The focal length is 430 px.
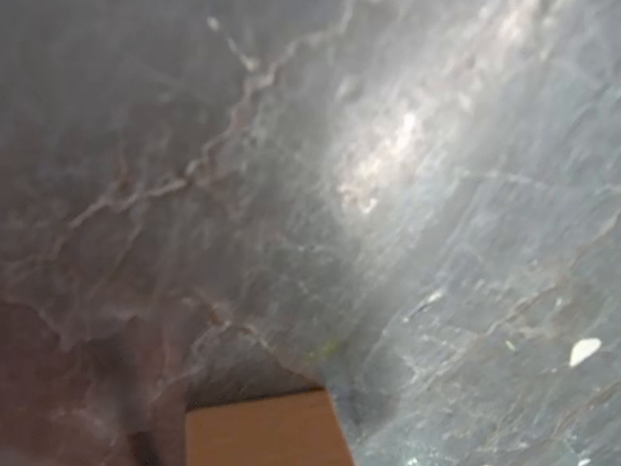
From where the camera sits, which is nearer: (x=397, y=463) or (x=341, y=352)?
(x=341, y=352)

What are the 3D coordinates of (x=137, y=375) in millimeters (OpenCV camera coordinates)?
(-31, 24, 74)

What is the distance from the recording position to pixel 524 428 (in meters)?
0.122

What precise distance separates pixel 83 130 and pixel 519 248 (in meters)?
0.076

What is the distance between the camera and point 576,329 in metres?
0.103

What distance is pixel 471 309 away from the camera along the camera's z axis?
8.9 centimetres

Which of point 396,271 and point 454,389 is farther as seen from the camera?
point 454,389

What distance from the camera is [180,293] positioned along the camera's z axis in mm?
68

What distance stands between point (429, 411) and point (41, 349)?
85 mm

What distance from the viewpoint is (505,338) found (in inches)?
3.84

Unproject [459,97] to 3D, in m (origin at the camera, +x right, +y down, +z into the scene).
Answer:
(0.022, -0.018, 0.064)

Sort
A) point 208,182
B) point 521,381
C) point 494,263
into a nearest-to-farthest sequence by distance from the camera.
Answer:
1. point 208,182
2. point 494,263
3. point 521,381

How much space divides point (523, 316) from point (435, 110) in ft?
0.177

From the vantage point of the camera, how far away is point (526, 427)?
12.2cm

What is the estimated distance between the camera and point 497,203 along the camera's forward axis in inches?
3.01

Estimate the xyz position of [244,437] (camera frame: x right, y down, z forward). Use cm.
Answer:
(-1.2, 3.6, 7.8)

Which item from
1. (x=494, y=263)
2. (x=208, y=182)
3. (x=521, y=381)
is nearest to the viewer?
(x=208, y=182)

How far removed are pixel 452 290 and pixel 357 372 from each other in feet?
0.083

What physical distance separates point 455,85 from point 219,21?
3.4 centimetres

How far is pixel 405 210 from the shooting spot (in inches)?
2.83

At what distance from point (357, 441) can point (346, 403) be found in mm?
16

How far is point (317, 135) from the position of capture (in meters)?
0.061
